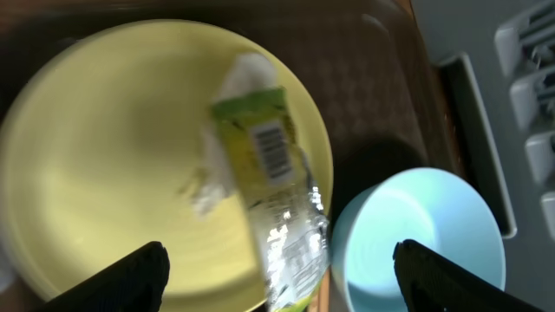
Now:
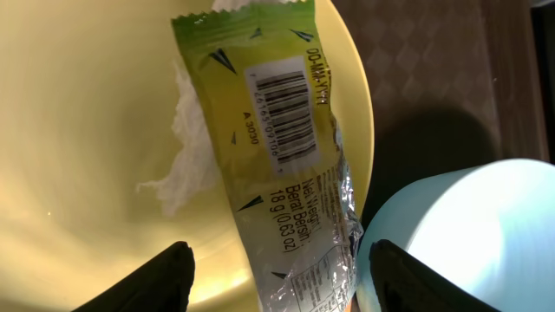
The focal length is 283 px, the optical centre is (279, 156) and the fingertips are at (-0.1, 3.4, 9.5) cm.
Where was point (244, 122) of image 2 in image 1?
[249, 157]
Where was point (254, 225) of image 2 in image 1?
[258, 216]
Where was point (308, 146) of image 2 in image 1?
[286, 168]
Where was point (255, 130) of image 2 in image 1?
[256, 161]
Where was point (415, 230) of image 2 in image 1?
[356, 217]
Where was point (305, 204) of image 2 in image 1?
[288, 202]
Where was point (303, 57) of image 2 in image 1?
[279, 119]
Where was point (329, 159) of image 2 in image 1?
[300, 176]
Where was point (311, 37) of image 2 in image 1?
[283, 108]
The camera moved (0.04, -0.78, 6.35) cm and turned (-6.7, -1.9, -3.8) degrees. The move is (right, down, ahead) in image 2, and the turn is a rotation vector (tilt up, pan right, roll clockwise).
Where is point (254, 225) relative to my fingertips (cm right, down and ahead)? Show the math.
Same point in image 1: (258, 216)
Lens distortion: small
With the camera's turn undone = (258, 216) rotated by (6.7, 1.9, 3.8) degrees = (265, 181)
Disparity in y = 181 - 225 = -44 px
Pixels from centre = 181 - 156 = 25 px
Depth = (focal length * move down - pixels from centre * move ahead) / disparity = (283 * (-0.78) - 25 * 6.35) / (-44) = (-220.74 - 158.75) / (-44) = -379.49 / (-44) = 8.6 cm
Right of the camera = (x - centre x) * depth / focal length = (254 - 279) * 8.6 / 283 = -0.8 cm
Down from the camera = (y - centre y) * depth / focal length = (225 - 156) * 8.6 / 283 = 2.1 cm
From the fingertips = (right, down, depth) - fingertips = (-0.8, 2.1, 8.6) - (-0.1, 3.4, 9.5) = (-0.7, -1.3, -0.9) cm
If I closed now, would that point be between the fingertips? maybe
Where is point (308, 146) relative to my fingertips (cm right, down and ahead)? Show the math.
Same point in image 1: (286, 168)
Lens distortion: small
With the camera's turn undone = (286, 168) rotated by (6.7, 1.9, 3.8) degrees = (296, 136)
Disparity in x = 296 - 308 = -12 px
Pixels from centre = 296 - 279 = 17 px
Depth = (focal length * move right - pixels from centre * move ahead) / disparity = (283 * 0.04 - 17 * 6.35) / (-12) = (11.32 - 107.95) / (-12) = -96.63 / (-12) = 8.1 cm
Right of the camera = (x - centre x) * depth / focal length = (308 - 279) * 8.1 / 283 = 0.8 cm
Down from the camera = (y - centre y) * depth / focal length = (146 - 156) * 8.1 / 283 = -0.3 cm
From the fingertips = (right, down, depth) - fingertips = (0.8, -0.3, 8.1) - (-0.1, 3.4, 9.5) = (0.9, -3.7, -1.4) cm
If I closed now, would that point be between the fingertips? no
